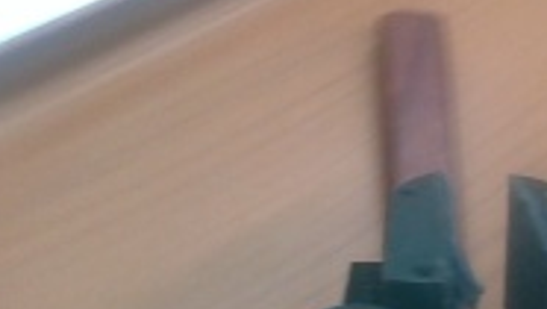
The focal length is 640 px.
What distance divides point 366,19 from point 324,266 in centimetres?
7.0

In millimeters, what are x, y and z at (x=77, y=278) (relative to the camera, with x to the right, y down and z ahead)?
(-40, 26, 142)

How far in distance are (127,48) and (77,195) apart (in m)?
0.039

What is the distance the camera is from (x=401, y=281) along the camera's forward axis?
0.252 feet

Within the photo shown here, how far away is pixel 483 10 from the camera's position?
0.174 m

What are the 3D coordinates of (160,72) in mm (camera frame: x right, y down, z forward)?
(-26, -19, 165)

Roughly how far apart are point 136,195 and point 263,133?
0.032 metres

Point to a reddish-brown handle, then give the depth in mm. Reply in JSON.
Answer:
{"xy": [413, 89], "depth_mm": 158}

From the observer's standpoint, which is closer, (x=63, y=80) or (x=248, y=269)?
(x=248, y=269)

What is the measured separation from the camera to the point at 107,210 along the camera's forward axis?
0.488 feet

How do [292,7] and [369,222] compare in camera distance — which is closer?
[369,222]

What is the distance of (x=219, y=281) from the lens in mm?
140

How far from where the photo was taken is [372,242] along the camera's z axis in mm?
143

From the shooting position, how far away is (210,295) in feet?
0.453

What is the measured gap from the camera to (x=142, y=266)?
142 millimetres

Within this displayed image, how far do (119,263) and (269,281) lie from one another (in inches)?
1.24

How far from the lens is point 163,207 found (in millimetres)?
149

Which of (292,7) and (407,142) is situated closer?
(407,142)
